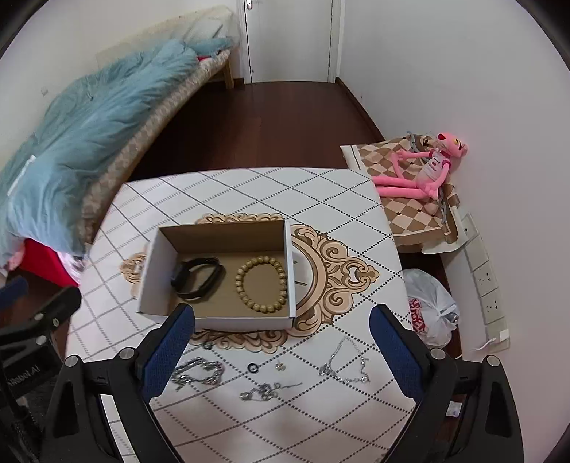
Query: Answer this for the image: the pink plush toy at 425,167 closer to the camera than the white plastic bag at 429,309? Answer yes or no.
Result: No
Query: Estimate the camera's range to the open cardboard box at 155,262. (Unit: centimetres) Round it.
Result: 26 centimetres
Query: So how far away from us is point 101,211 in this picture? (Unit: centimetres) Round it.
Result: 47 centimetres
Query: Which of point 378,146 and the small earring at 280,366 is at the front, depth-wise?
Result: The small earring at 280,366
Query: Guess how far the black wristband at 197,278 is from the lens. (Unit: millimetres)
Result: 301 millimetres
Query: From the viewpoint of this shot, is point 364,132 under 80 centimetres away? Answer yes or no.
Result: No
